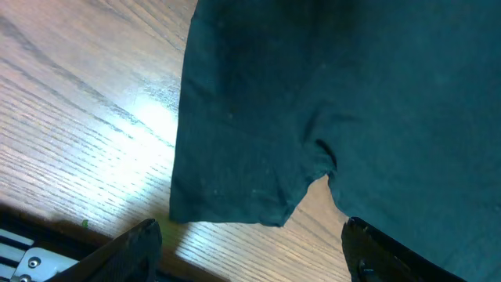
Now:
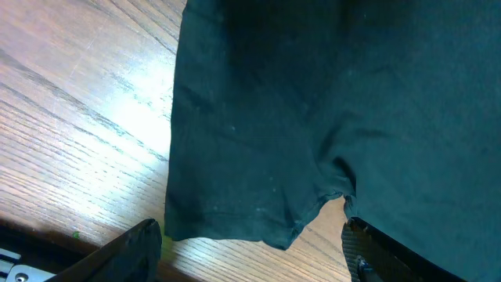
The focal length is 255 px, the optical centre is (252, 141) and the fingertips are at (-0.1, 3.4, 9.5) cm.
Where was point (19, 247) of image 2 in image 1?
[31, 232]
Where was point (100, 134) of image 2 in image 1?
[116, 123]
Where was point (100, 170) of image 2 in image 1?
[113, 157]
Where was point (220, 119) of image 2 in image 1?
[220, 108]
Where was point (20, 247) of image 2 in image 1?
[33, 232]
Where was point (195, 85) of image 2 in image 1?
[199, 79]
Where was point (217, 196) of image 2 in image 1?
[217, 180]
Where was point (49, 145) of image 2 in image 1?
[70, 134]
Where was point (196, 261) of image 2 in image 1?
[197, 247]
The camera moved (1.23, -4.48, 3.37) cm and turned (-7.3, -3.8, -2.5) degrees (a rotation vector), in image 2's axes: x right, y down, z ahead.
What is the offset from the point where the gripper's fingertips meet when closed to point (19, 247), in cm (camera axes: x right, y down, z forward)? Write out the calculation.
Match in image 1: (31, 232)
Lens distortion: small
Without the rotation = (31, 232) rotated by (7.3, 3.8, 2.5) degrees = (63, 185)
Disparity in y = 185 - 247 = -62 px
Pixels from centre = 185 - 141 = 44 px
Depth = (focal length * move down - pixels from centre * move ahead) / disparity = (255 * (-4.48) - 44 * 3.37) / (-62) = (-1142.4 - 148.28) / (-62) = -1290.68 / (-62) = 20.8 cm
Right of the camera ≈ -19.2 cm
Down from the camera ≈ 8.7 cm
From the fingertips = (right, down, depth) - fingertips = (-19.2, 8.7, 20.8) - (-0.1, 3.4, 9.5) = (-19.1, 5.3, 11.3) cm
Between the fingers? no
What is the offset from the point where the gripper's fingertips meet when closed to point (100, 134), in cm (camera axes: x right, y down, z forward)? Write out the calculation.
Match in image 1: (116, 123)
Lens distortion: small
Without the rotation = (116, 123) rotated by (7.3, 3.8, 2.5) degrees = (136, 85)
Disparity in y = 85 - 134 = -49 px
Pixels from centre = 85 - 141 = -56 px
Depth = (focal length * move down - pixels from centre * move ahead) / disparity = (255 * (-4.48) - (-56) * 3.37) / (-49) = (-1142.4 - (-188.72)) / (-49) = -953.68 / (-49) = 19.5 cm
Right of the camera ≈ -11.8 cm
Down from the camera ≈ -0.6 cm
From the fingertips = (right, down, depth) - fingertips = (-11.8, -0.6, 19.5) - (-0.1, 3.4, 9.5) = (-11.7, -4.0, 10.0) cm
Between the fingers? no
